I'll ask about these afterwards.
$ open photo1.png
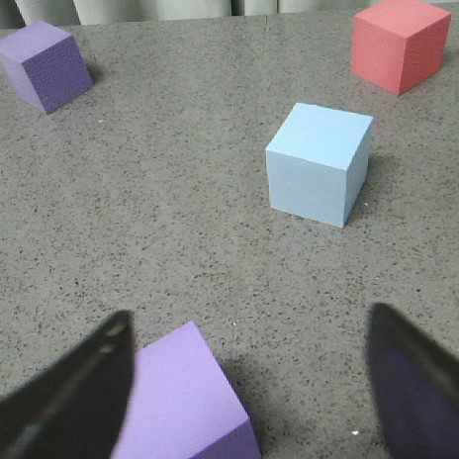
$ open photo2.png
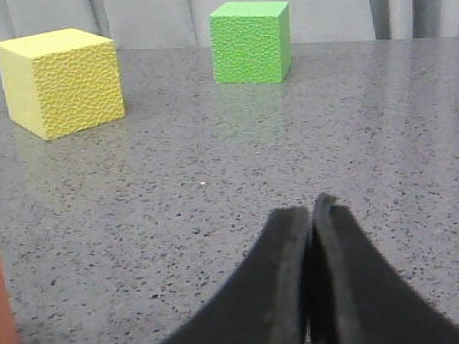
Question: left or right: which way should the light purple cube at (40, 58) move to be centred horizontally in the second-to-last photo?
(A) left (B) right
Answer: (B)

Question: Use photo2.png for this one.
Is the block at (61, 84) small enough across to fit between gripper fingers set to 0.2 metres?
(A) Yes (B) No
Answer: (A)

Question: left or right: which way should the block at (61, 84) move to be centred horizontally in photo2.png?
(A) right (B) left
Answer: (A)

